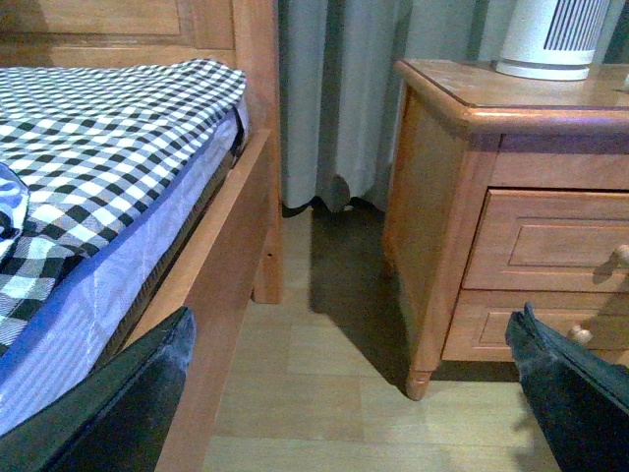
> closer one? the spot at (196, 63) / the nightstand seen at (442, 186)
the nightstand seen at (442, 186)
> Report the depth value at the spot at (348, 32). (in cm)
87.7 centimetres
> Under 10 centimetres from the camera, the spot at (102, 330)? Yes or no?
no
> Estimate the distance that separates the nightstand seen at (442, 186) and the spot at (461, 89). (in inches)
4.6 inches
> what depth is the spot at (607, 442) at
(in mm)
72 millimetres
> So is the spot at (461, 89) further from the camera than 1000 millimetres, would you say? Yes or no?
no
